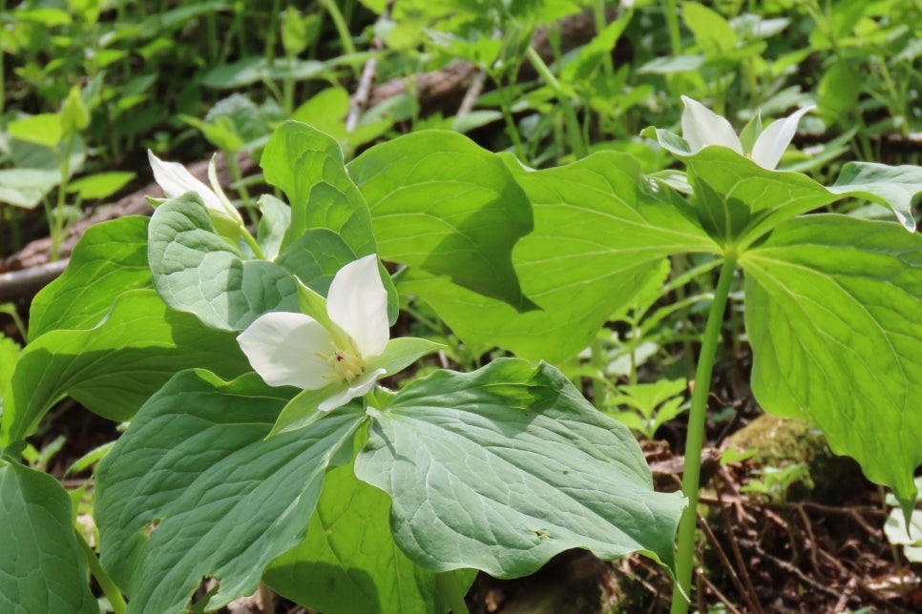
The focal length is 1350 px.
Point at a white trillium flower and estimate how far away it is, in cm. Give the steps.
Pixel: (326, 340)
Edges: (263, 378), (386, 302)
Size in the image = sqrt((386 - 263)^2 + (378 - 302)^2) = 145 px
Physical size ≈ 5.0 cm
Depth = focal length * physical size / size in the image = 1350 * 5.0 / 145 = 46.6 cm
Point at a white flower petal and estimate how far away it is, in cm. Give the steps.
Pixel: (361, 305)
Edges: (352, 262), (370, 358)
Size in the image = sqrt((370 - 352)^2 + (358 - 262)^2) = 98 px
Physical size ≈ 3.4 cm
Depth = focal length * physical size / size in the image = 1350 * 3.4 / 98 = 46.8 cm
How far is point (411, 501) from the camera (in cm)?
43.6
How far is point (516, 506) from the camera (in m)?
0.441
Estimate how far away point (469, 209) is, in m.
0.542
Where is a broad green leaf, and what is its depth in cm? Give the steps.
Pixel: (513, 473)
Edges: (366, 444), (681, 507)
Size in the image = sqrt((681 - 366)^2 + (507 - 444)^2) = 321 px
Physical size ≈ 10.8 cm
Depth = focal length * physical size / size in the image = 1350 * 10.8 / 321 = 45.4 cm
